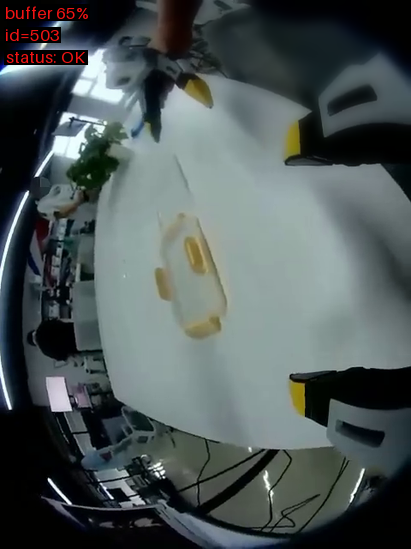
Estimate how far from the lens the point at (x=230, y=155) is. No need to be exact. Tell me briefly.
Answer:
Estimated at 0.25 m.
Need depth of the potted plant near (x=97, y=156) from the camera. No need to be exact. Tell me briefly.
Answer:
Its depth is about 0.59 m.
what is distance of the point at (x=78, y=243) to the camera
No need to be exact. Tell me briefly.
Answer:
It's roughly 2.14 m from the lens.
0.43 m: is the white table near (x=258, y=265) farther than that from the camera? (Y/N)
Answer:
N
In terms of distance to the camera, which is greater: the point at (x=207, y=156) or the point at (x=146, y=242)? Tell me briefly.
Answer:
That would be the point at (x=146, y=242).
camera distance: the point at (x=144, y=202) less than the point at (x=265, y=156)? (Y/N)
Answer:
N
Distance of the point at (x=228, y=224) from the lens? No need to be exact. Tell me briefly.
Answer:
0.25 m.
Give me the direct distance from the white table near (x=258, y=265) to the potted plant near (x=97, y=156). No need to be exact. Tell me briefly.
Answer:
I get 0.83 m.
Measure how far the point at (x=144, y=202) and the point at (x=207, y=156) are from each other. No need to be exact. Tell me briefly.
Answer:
About 0.26 m apart.
